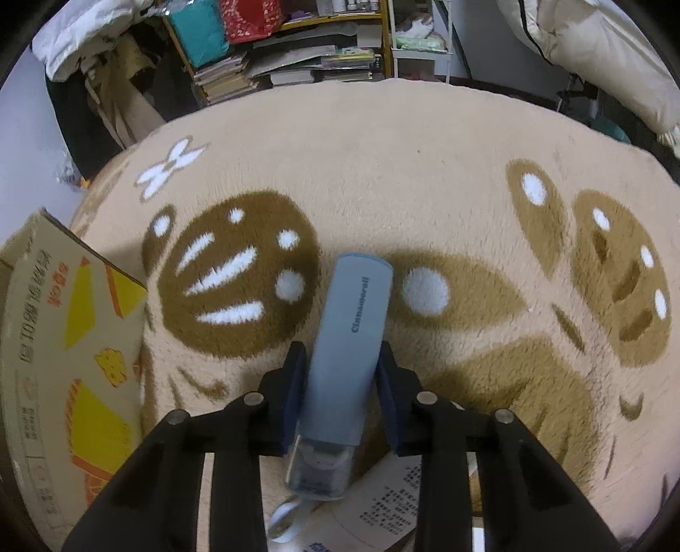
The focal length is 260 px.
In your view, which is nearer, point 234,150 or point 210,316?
point 210,316

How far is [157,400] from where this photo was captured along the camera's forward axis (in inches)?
5.02

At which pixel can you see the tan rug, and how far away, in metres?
[425,170], 0.169 metres

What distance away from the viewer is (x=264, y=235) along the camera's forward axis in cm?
16.0

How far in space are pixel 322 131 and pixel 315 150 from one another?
0.028 metres

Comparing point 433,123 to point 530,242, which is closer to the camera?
point 530,242

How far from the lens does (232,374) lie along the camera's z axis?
0.426 feet

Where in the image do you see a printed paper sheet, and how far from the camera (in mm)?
(383, 501), 84 mm

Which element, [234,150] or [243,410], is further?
[234,150]

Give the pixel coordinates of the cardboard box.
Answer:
(64, 340)

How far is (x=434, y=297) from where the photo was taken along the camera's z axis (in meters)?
0.133

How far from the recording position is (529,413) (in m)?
0.100

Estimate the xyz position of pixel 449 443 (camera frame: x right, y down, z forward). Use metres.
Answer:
(0.029, 0.043, 0.056)

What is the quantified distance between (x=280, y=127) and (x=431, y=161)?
0.143 metres

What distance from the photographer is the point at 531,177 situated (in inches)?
6.07

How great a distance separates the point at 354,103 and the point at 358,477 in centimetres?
29.9

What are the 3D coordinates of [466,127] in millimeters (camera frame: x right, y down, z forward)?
(115, -141, 188)

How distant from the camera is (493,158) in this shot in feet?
0.551

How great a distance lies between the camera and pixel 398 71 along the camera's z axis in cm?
68.4

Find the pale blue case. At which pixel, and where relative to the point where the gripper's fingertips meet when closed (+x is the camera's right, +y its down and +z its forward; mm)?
(347, 353), offset (2, -8, -27)

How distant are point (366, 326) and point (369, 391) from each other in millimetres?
27
